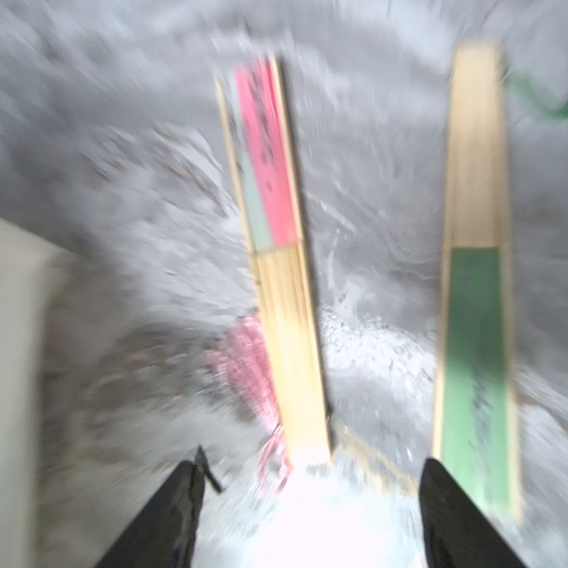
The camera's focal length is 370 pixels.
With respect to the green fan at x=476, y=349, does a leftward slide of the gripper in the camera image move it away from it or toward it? away from it
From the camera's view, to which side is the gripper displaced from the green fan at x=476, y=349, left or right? left
